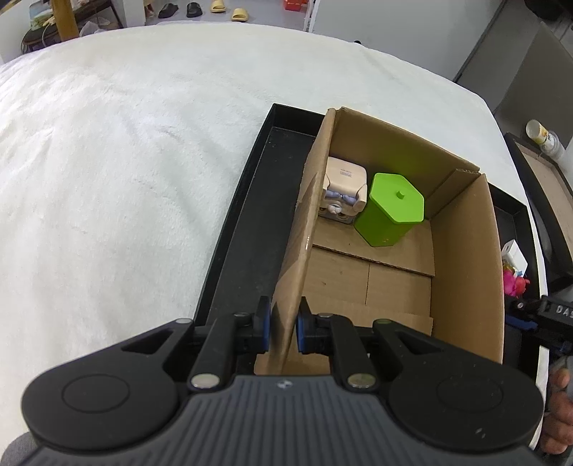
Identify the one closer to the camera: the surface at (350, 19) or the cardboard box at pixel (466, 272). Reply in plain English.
Should be the cardboard box at pixel (466, 272).
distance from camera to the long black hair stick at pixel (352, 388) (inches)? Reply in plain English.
I don't see a long black hair stick.
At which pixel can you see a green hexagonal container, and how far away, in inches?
(392, 212), 7.6 inches
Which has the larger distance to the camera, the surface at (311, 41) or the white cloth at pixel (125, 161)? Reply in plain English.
That's the surface at (311, 41).
